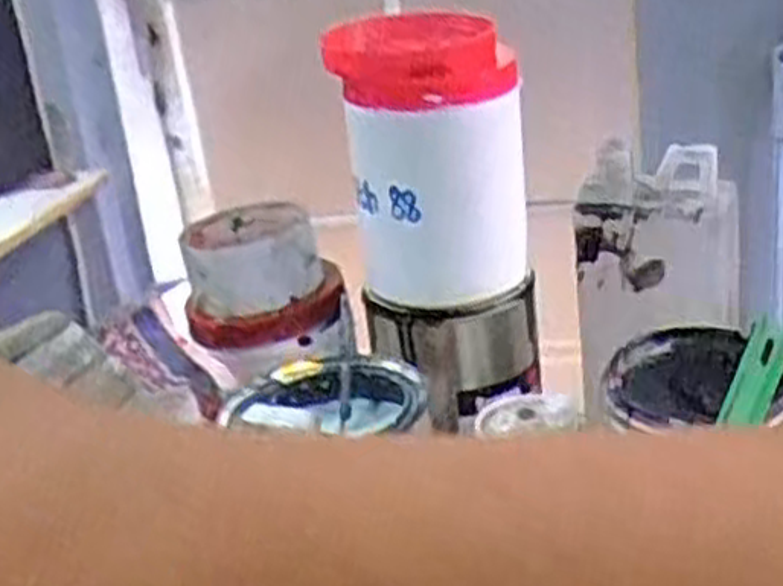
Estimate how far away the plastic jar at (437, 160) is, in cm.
66.8
